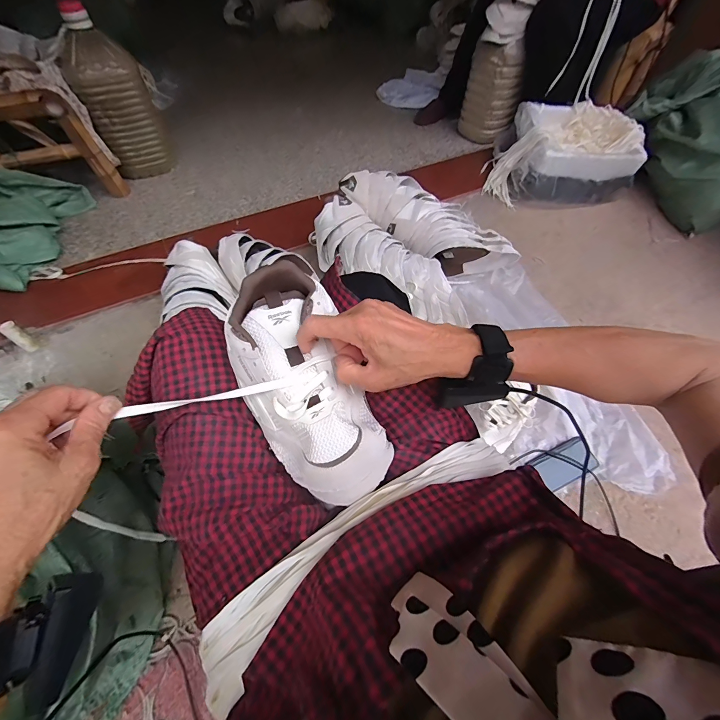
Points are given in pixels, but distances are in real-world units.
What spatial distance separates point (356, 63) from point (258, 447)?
2545 millimetres

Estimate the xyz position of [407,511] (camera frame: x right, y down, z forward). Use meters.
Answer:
(0.042, 0.133, 0.302)

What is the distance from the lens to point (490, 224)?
3.607 ft

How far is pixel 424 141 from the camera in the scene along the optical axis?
1.281 m

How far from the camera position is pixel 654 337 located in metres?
0.293

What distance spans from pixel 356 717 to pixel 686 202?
1.516 meters

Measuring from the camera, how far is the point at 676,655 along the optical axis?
5.81 inches

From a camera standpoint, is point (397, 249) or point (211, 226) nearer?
point (397, 249)

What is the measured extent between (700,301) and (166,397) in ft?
4.538

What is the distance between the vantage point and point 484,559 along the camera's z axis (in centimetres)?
23.0

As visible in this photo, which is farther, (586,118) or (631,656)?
(586,118)

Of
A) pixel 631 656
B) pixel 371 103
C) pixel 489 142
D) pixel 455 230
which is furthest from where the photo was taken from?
pixel 371 103

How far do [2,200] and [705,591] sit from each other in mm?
1476

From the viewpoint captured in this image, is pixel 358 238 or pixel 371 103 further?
pixel 371 103

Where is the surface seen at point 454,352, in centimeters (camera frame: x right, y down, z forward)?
(8.5, -0.6, 30.9)

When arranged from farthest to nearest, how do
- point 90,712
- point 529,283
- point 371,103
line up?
1. point 371,103
2. point 529,283
3. point 90,712

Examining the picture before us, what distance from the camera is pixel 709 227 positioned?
1091 mm

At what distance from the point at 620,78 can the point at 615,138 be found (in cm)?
22.0

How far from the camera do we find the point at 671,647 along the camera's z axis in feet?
0.499

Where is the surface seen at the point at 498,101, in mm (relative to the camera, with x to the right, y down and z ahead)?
(462, -865, 1151)

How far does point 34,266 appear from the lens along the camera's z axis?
35.95 inches

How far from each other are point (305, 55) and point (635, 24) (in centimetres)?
189.0

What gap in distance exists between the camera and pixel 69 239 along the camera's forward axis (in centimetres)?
99.1
